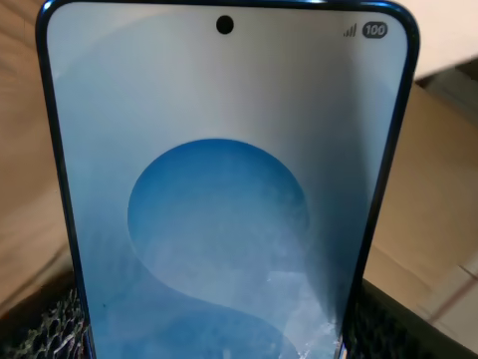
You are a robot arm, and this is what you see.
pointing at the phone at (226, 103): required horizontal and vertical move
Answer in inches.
right: 0.1, up: 2.2

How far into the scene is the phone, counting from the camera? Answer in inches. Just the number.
2.7

